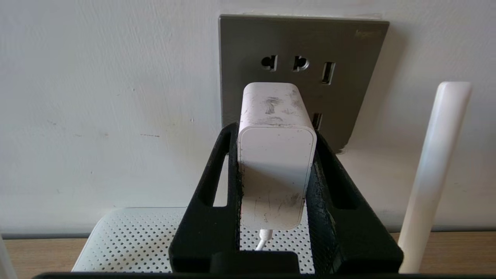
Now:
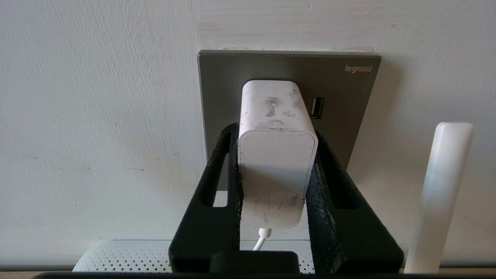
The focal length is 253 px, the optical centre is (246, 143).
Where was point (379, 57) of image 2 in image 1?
[387, 23]
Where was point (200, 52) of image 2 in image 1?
[221, 15]
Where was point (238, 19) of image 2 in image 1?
out of view
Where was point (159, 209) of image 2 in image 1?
[172, 175]
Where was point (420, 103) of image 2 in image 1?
[421, 70]
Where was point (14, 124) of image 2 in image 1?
[35, 89]
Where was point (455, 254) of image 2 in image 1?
[445, 218]
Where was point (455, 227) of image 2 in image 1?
[447, 193]
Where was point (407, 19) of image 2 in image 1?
out of view
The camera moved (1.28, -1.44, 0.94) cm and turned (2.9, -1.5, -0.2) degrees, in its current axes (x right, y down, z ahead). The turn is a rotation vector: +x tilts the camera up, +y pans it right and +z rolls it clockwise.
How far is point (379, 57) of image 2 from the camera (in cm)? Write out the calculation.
In image 1: (387, 23)
Lens distortion: small
With the camera's turn undone = (387, 23) rotated by (-2.9, 1.5, 0.2) degrees = (393, 37)
Disparity in y = 37 - 57 = -20 px
Pixels from centre = 37 - 143 = -106 px
Depth = (focal length * move down - pixels from centre * move ahead) / disparity = (253 * (-1.44) - (-106) * 0.94) / (-20) = (-364.32 - (-99.64)) / (-20) = -264.68 / (-20) = 13.2 cm
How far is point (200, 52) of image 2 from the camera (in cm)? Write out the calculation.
In image 1: (221, 15)
Lens distortion: small
With the camera's turn undone = (221, 15) rotated by (-2.9, 1.5, 0.2) degrees = (229, 31)
Disparity in x = 229 - 200 = 29 px
Pixels from centre = 229 - 246 = -17 px
Depth = (focal length * move right - pixels from centre * move ahead) / disparity = (253 * 1.28 - (-17) * 0.94) / 29 = (323.84 - (-15.98)) / 29 = 339.82 / 29 = 11.7 cm
